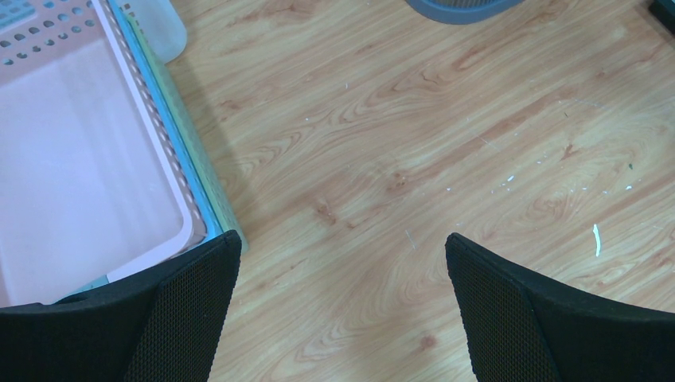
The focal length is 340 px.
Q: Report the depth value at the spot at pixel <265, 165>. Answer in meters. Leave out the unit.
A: 0.401
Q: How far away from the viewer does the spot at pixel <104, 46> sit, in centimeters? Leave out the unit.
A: 36.2
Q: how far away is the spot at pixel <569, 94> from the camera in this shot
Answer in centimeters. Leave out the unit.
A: 40.2
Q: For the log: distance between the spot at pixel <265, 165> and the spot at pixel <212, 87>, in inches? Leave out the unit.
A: 5.0
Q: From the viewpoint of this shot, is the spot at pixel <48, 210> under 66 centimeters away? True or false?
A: True
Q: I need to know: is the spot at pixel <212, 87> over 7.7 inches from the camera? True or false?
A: True
